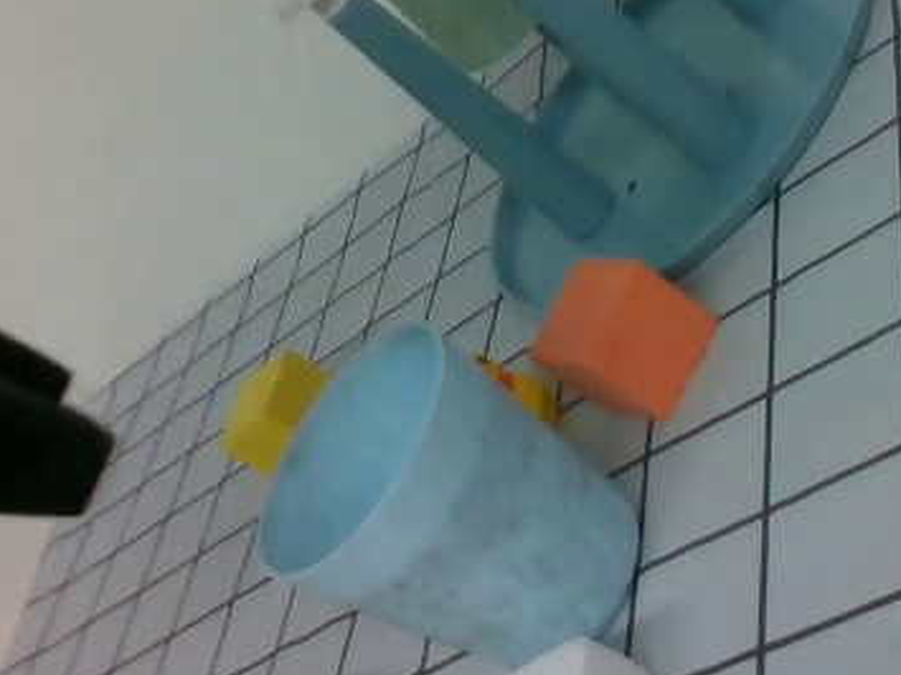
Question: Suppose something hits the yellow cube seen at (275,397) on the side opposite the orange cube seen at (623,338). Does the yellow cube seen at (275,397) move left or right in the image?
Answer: right

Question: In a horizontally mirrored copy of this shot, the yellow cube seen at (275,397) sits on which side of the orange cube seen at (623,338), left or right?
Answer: right

